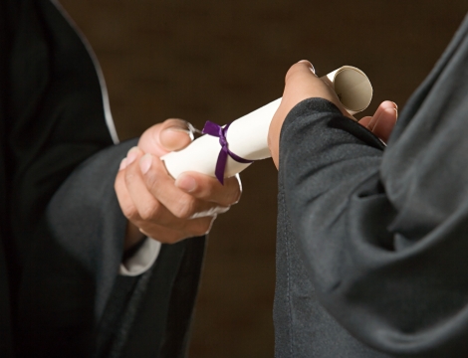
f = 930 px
depth reading for the white shirt cuff:
114.9 cm
the purple ribbon width across:
1.1 cm
real distance the white shirt cuff near 141,259 to the purple ribbon near 224,148:
24.6 cm
the purple ribbon distance to camera:
96.8 cm
